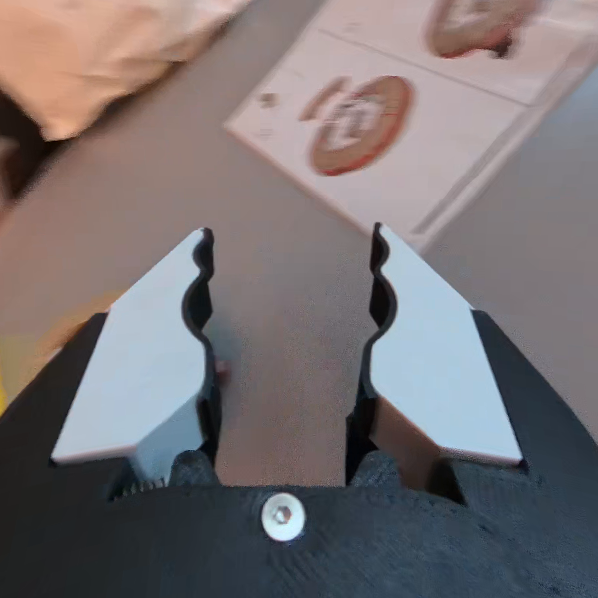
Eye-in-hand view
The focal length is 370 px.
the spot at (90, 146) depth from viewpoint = 0.346 metres
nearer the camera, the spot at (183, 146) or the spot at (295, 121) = the spot at (295, 121)
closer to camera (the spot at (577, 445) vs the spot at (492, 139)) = the spot at (577, 445)
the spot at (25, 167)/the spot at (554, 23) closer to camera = the spot at (554, 23)
